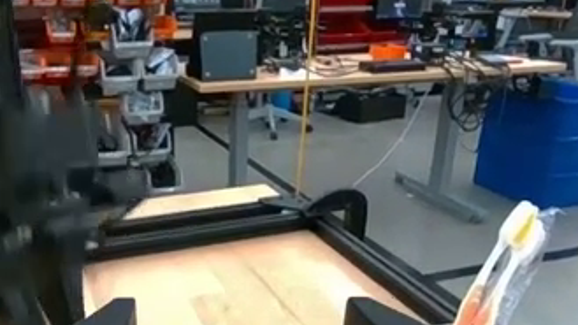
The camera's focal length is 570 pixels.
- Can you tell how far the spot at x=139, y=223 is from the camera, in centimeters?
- 70.9 cm
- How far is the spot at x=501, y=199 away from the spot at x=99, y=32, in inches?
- 92.0 in
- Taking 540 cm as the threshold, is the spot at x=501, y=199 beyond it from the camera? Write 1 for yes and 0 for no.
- 0
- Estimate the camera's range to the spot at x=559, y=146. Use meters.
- 3.094 m
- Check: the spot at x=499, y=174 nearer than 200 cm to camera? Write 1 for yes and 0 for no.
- 0
